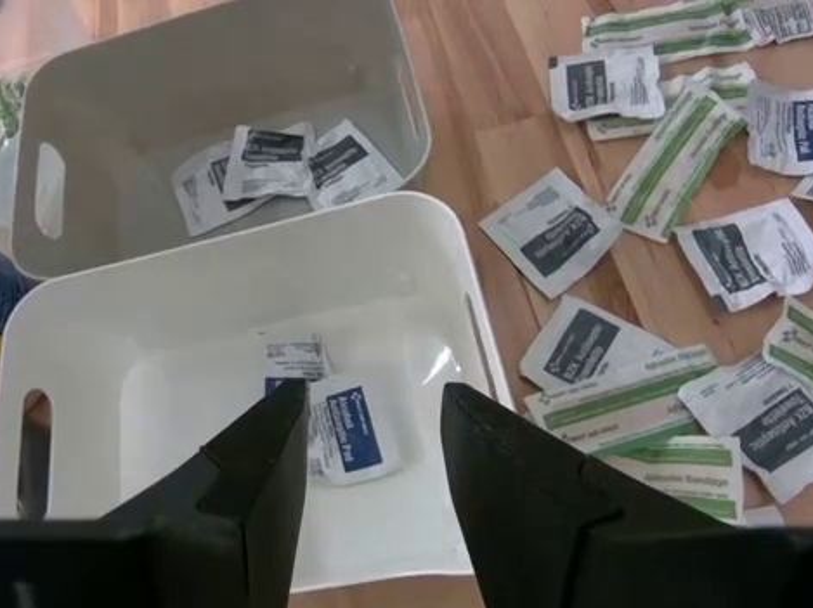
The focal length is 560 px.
to avoid bumping into the white bin seen at (132, 340), should the gripper go left or right? Answer: Right.
Keeping the camera still, which direction would the green strip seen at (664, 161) have to move to be centred left-to-right in the image? Answer left or right. Answer: Left.
Vertically in the image, from the green strip to the white bin seen at (132, 340): up or down? Answer: Down.
